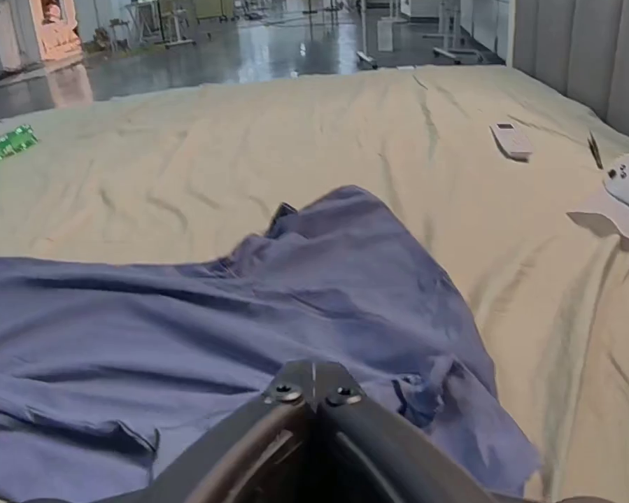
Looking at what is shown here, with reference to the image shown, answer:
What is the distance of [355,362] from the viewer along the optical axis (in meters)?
0.31

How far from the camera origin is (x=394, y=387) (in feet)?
0.88

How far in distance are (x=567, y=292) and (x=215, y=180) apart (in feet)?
1.61

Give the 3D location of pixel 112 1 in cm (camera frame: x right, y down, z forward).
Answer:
(-352.7, -418.4, 531.3)

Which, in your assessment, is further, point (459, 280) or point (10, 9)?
point (10, 9)

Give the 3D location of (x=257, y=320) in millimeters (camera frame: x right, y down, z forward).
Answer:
(-51, 62, 353)

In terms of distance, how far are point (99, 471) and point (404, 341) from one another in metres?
0.25

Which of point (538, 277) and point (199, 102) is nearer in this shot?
point (538, 277)

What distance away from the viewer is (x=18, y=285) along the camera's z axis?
38.8 centimetres

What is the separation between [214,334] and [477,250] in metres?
0.29

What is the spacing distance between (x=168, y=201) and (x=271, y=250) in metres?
0.21

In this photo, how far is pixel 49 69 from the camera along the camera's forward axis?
5.05 meters

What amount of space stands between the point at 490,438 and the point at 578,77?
2.797 feet

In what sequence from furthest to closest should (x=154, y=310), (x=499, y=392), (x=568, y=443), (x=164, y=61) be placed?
(x=164, y=61) > (x=154, y=310) > (x=499, y=392) > (x=568, y=443)

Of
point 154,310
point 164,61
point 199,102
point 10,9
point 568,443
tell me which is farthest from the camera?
point 10,9

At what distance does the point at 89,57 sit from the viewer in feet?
17.67

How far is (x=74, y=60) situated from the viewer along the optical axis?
5.35 metres

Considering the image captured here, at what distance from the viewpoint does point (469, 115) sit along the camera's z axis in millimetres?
727

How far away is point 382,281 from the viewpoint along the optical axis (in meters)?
0.38

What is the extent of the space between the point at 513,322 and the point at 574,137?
491 millimetres

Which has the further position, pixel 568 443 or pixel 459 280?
pixel 459 280

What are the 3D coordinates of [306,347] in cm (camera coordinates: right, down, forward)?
(-0.6, 7.9, 32.2)

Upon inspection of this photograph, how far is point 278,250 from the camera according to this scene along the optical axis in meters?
0.42
